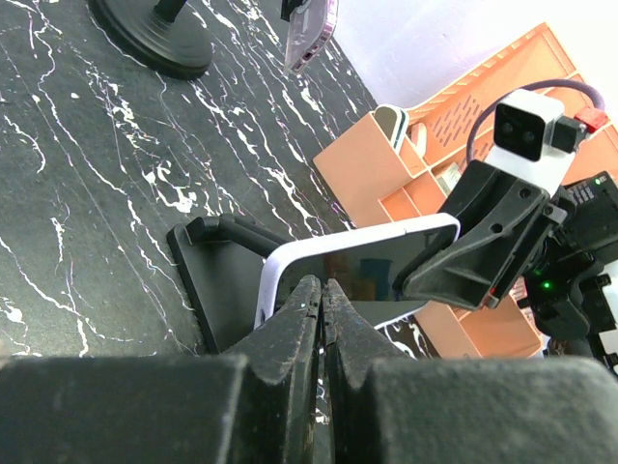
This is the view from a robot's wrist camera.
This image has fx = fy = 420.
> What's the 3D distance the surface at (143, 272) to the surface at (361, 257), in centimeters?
14.0
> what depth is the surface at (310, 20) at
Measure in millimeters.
341
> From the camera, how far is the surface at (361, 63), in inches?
31.0
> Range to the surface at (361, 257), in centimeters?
22.2
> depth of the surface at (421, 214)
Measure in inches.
18.5
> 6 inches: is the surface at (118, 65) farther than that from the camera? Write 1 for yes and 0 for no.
1
